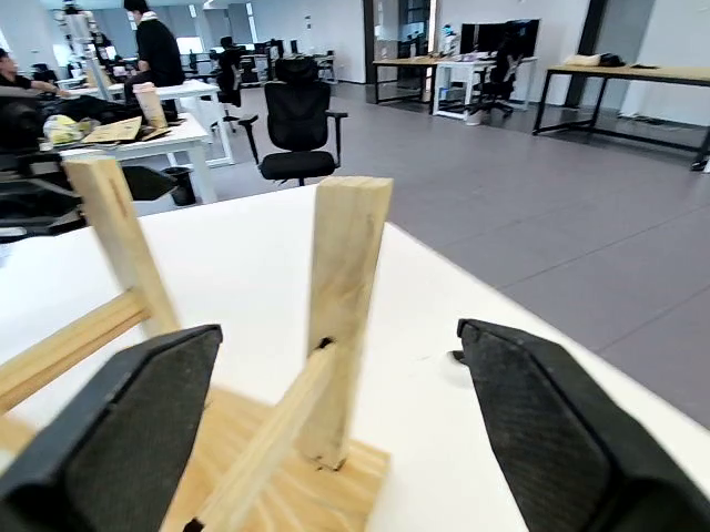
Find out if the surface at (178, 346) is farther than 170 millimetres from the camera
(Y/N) N.
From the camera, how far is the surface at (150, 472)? 66 millimetres.
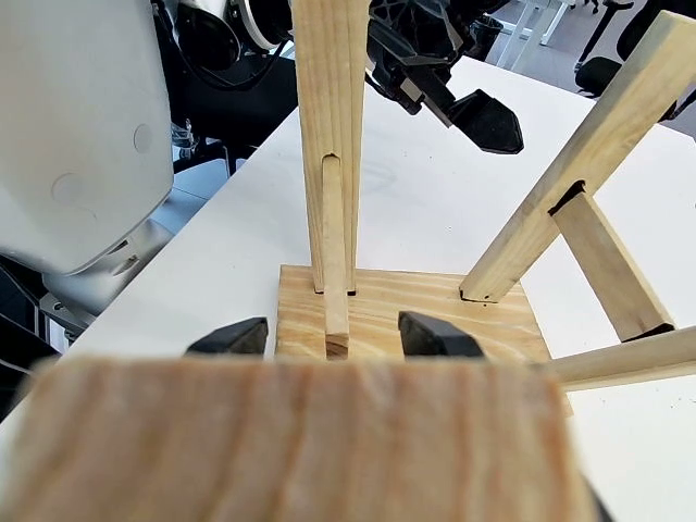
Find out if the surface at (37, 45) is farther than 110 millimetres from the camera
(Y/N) Y.
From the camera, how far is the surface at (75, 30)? 167 millimetres.
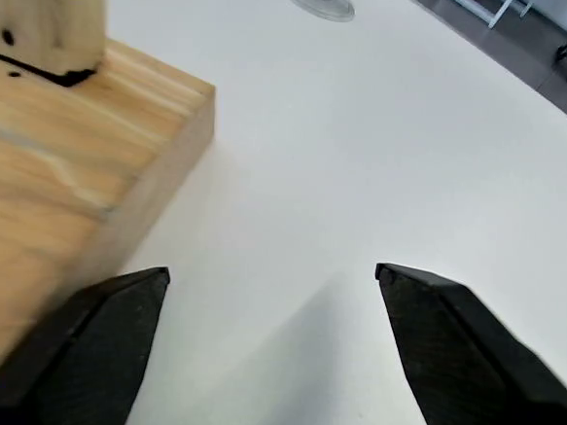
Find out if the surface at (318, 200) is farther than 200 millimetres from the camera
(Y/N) N.
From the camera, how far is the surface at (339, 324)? 110 millimetres.
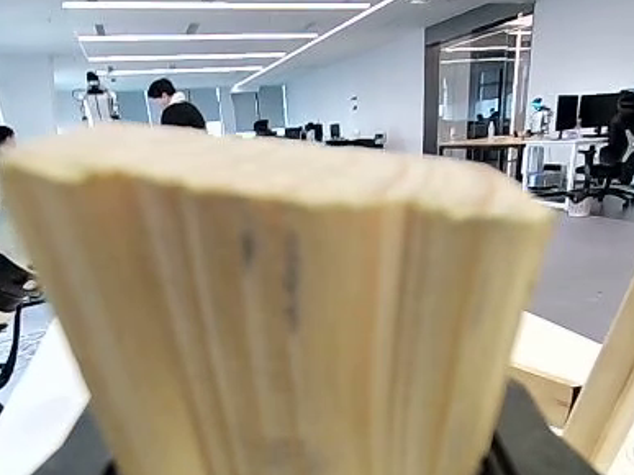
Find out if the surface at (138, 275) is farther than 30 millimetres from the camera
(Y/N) Y.
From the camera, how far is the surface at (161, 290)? 50 millimetres.
